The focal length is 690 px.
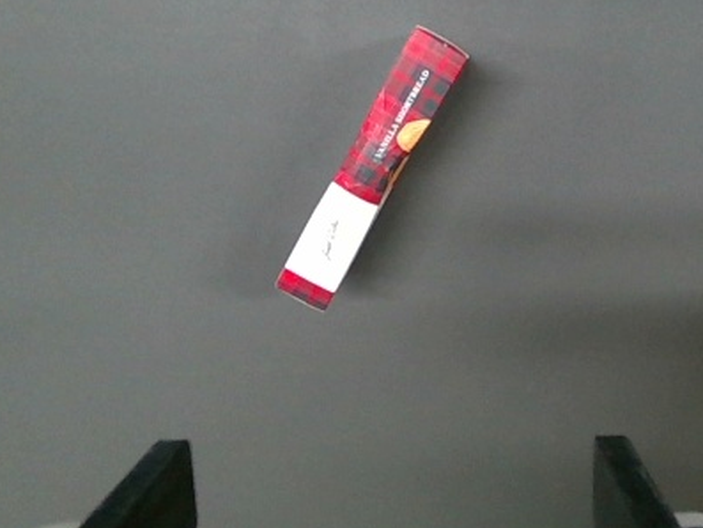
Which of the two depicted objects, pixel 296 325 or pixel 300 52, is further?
pixel 296 325

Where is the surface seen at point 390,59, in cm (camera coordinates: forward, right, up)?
(53.5, 3.1, 16.2)

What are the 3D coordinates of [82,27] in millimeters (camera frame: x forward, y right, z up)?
(536, -201, 179)

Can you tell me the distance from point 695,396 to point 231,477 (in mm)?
422

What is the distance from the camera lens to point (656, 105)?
1.644ft

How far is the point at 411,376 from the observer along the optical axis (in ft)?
1.967

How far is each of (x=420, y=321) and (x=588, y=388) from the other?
0.160 meters

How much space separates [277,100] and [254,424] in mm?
285

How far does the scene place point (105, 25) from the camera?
53.3 cm

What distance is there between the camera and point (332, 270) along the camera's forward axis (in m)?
0.533

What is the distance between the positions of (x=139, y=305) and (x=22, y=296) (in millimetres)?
97

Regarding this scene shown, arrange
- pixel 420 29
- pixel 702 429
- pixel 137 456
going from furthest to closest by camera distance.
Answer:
pixel 137 456
pixel 702 429
pixel 420 29

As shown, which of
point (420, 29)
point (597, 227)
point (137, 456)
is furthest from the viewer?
point (137, 456)

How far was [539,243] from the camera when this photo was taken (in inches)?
21.60

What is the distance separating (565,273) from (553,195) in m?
0.068

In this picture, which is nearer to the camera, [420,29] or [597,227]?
[420,29]

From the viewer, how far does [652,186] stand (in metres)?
0.522

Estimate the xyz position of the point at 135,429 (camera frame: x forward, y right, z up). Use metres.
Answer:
(0.666, -0.195, -0.150)

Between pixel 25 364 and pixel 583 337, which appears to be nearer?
pixel 583 337

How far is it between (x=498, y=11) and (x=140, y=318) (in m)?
0.386

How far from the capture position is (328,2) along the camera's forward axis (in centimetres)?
50.7

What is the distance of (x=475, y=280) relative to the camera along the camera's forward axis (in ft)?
1.854

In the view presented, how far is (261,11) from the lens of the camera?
20.29 inches
